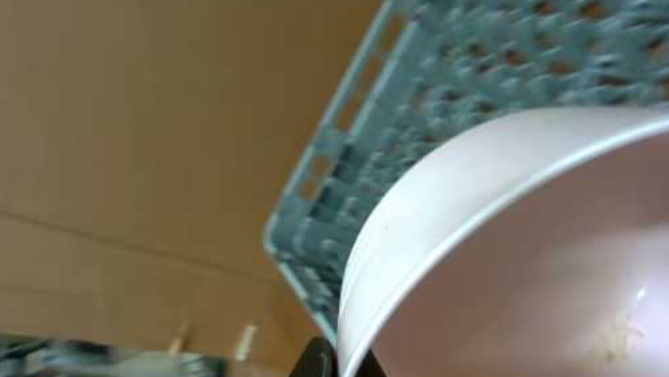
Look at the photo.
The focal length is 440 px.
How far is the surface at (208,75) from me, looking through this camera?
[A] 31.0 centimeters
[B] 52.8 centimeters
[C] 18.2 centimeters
B
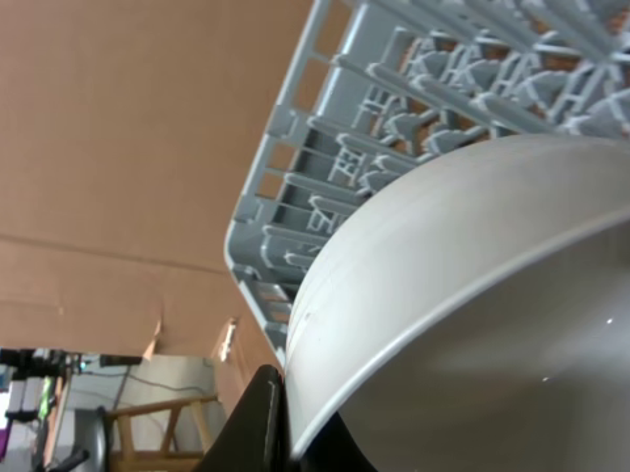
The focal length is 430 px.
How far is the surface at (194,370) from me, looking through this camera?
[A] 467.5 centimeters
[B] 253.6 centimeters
B
